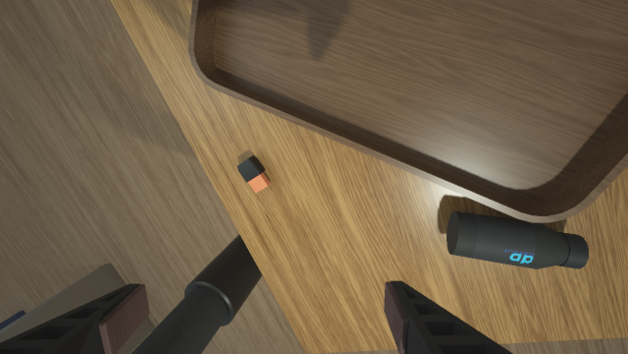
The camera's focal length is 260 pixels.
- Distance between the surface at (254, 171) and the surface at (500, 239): 252 mm
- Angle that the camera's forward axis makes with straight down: 26°
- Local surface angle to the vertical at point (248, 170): 89°
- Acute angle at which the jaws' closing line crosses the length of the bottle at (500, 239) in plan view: 2°
